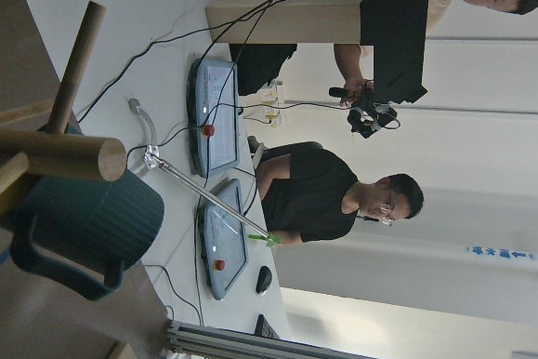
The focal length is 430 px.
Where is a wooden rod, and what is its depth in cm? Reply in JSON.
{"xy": [94, 15], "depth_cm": 24.8}
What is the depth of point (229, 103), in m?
1.222
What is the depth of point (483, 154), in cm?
265.0
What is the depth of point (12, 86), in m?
0.496
